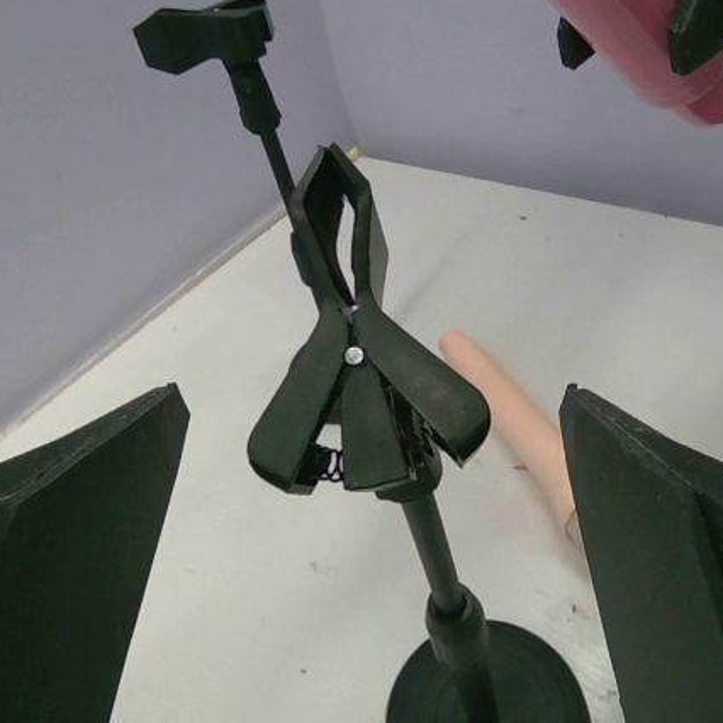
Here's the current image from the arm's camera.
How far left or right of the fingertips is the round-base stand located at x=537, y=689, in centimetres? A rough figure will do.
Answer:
right by 8 cm
